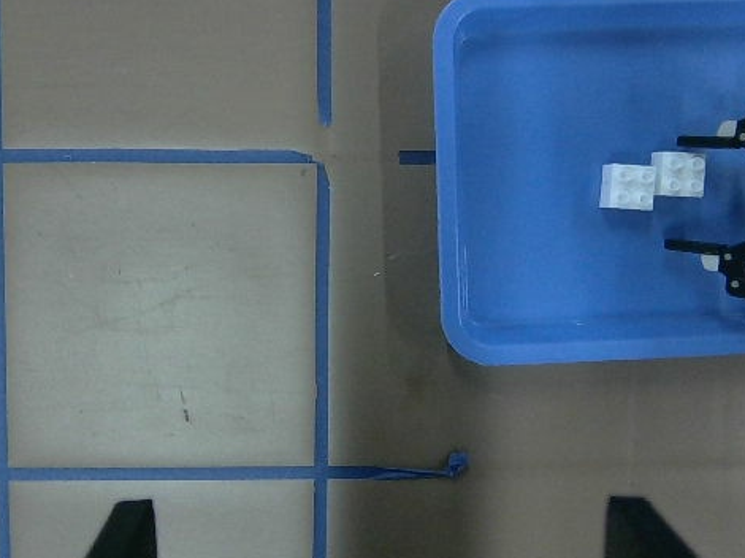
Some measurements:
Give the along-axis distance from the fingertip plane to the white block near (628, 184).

~375 millimeters

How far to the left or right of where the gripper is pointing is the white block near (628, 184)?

right 204 millimeters

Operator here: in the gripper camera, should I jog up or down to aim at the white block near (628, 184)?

up

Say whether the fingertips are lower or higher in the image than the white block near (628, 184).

lower

